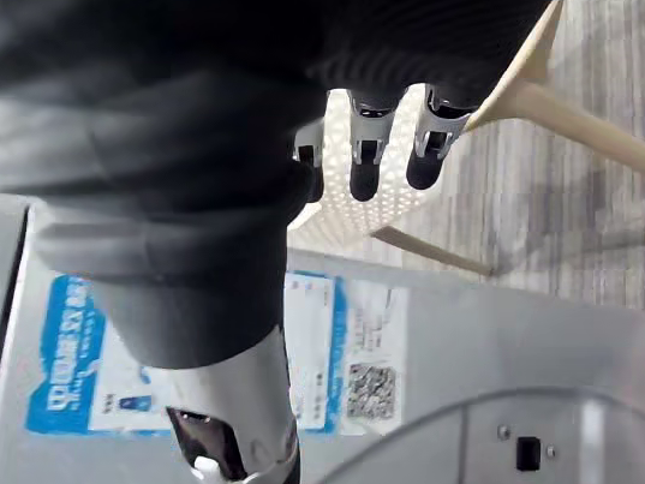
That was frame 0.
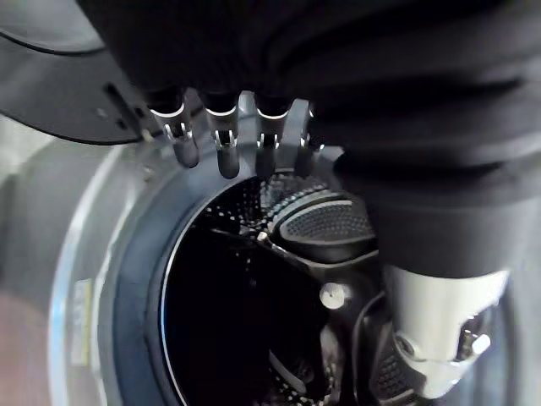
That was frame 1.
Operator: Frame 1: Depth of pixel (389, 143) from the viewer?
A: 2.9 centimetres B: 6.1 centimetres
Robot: B
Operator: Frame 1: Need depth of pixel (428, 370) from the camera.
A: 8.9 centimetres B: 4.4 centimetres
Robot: A
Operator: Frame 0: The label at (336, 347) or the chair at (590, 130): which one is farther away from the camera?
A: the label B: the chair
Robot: B
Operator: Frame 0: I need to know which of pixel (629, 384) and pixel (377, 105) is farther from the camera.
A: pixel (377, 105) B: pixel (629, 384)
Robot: B
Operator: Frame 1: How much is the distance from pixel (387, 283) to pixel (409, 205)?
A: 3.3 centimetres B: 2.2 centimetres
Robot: A
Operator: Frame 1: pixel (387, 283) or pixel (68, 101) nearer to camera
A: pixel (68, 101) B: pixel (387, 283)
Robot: B
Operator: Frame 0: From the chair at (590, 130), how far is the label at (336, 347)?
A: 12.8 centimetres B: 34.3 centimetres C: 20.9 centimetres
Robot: B
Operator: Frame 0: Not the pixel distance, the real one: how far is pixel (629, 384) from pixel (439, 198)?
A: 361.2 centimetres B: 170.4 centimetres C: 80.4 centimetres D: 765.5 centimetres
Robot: C
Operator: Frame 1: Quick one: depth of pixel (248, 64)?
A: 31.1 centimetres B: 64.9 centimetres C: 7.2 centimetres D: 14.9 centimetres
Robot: C
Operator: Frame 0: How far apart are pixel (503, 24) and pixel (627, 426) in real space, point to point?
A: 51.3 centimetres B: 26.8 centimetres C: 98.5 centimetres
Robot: B
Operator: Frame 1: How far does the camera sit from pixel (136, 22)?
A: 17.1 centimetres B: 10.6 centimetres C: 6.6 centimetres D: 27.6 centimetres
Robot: C
